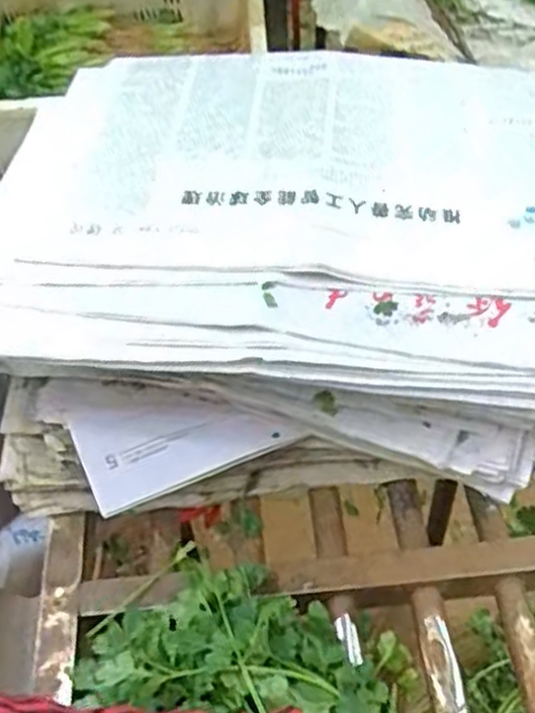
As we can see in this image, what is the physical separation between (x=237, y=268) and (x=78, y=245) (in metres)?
0.107

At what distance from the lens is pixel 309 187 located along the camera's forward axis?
567mm

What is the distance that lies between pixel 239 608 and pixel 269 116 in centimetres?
36.9

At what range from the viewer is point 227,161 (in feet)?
1.960

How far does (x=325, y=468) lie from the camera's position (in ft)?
1.920

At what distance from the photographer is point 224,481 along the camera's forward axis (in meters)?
0.581

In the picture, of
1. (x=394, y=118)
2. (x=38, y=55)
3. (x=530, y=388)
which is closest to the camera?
(x=530, y=388)

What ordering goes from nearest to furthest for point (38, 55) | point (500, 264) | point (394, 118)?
point (500, 264), point (394, 118), point (38, 55)

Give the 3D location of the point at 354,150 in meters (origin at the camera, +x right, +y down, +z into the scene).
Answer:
(0.066, -0.154, 0.600)

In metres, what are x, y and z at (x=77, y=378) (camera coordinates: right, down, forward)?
(-0.132, 0.016, 0.566)

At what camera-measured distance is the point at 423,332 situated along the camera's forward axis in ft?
1.639

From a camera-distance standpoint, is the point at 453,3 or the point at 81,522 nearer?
the point at 81,522

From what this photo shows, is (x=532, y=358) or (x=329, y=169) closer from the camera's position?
(x=532, y=358)

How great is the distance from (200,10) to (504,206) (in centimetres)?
96.9

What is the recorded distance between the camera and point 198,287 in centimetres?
51.7

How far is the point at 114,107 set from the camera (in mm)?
625

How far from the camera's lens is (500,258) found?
0.537m

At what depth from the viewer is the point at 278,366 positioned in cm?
48.8

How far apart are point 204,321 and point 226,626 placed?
7.32 inches

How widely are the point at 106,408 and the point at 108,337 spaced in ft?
0.272

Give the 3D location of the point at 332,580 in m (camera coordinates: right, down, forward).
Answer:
(0.044, 0.150, 0.529)

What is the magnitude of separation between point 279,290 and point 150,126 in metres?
0.196

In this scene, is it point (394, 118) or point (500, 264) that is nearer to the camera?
point (500, 264)
